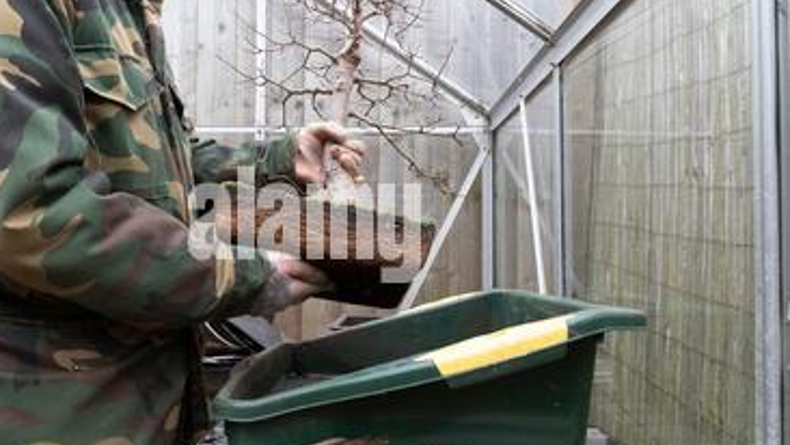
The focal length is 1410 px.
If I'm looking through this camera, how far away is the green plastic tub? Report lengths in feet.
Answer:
It's 5.3 feet away.
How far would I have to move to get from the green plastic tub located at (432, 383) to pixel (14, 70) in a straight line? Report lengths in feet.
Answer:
Around 1.9 feet, point to point.
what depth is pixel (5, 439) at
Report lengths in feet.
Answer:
5.3 feet, roughly.
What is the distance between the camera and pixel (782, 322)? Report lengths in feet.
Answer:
Roughly 5.2 feet.
